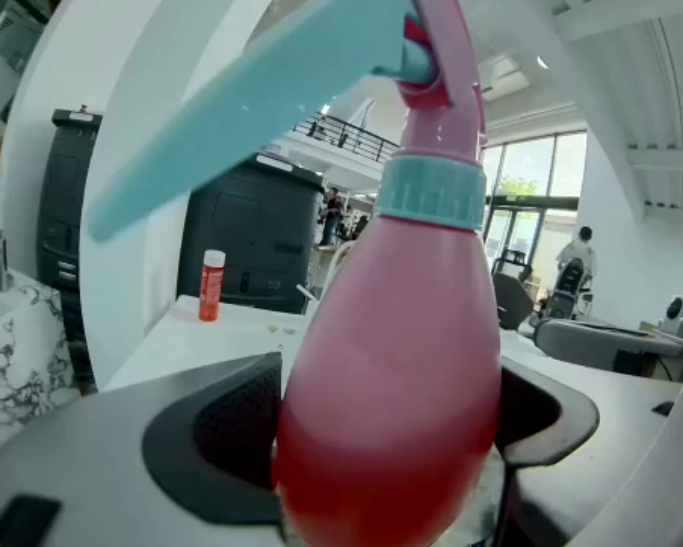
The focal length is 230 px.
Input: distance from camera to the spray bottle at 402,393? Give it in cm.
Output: 6.4 cm
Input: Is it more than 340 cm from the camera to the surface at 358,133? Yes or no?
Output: yes
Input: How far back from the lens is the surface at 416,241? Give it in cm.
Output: 6.7 cm
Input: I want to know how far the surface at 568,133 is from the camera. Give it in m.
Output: 3.043 m
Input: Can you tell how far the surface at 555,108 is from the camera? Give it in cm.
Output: 274.8 cm
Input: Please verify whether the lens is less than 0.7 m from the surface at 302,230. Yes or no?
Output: no
